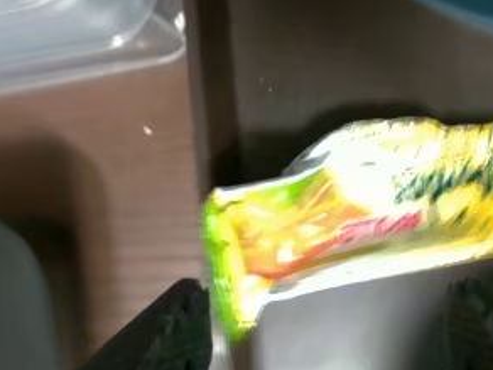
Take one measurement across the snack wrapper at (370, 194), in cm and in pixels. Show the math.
Actual span: about 5.8 cm
Endpoints: (350, 126), (393, 273)
Span in the image = sqrt((393 - 350)^2 + (273 - 126)^2) = 153 px
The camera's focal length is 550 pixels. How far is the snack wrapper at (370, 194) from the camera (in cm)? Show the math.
Depth = focal length * actual span / span in the image = 550 * 5.8 / 153 = 20.8 cm
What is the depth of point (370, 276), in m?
0.210
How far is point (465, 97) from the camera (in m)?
0.215
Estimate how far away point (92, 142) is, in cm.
21.3
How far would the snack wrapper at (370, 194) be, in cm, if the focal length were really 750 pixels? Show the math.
Depth = focal length * actual span / span in the image = 750 * 5.8 / 153 = 28.4 cm
